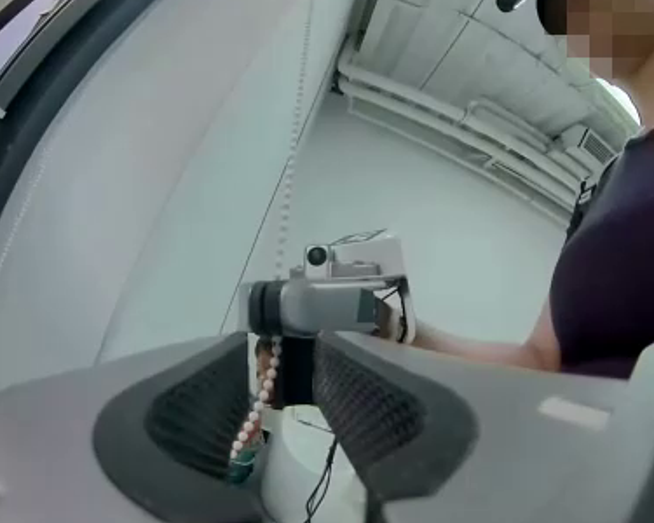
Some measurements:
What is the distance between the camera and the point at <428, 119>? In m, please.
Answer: 1.74 metres
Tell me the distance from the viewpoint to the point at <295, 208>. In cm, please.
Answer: 185 centimetres
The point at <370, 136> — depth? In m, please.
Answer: 2.00 metres
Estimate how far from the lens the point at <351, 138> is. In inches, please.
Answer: 77 inches
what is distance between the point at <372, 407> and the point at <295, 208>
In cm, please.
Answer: 183 centimetres
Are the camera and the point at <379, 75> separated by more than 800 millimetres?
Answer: yes
